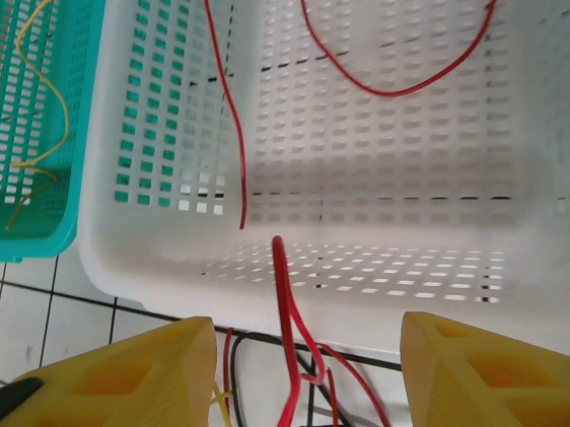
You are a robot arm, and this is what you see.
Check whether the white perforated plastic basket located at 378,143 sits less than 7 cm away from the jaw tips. No
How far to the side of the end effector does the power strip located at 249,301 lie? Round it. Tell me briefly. This photo doesn't show any power strip.
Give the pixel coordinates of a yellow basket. I can't tell, because I don't see any yellow basket.
